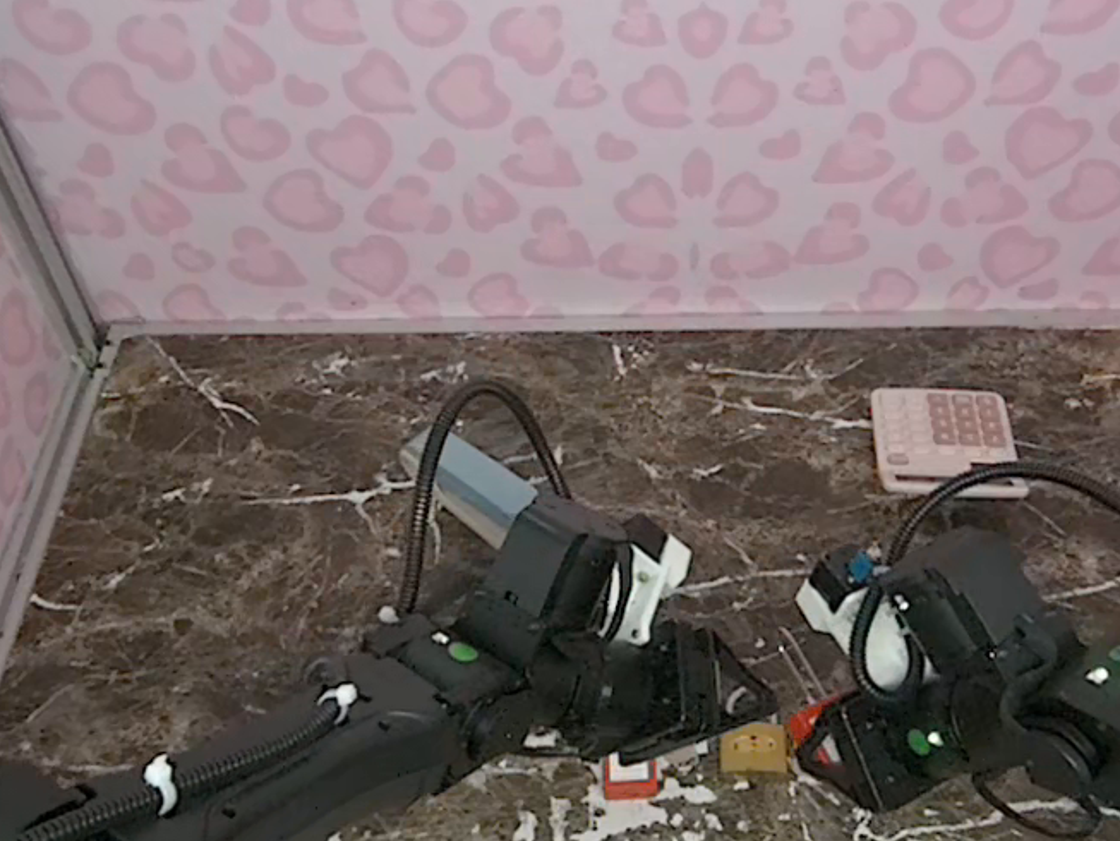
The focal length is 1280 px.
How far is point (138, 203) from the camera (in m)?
1.16
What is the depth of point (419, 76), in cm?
106.0
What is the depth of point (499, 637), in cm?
68.3
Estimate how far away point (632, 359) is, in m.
1.21
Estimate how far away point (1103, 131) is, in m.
1.11
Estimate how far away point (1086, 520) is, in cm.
108.9
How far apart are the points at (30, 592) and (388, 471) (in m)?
0.31
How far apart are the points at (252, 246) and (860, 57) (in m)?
0.57
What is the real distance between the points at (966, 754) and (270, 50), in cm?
76.1
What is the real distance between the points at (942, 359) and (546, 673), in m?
0.63
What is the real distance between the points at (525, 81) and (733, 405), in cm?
33.8
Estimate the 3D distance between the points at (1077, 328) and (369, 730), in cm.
87.7
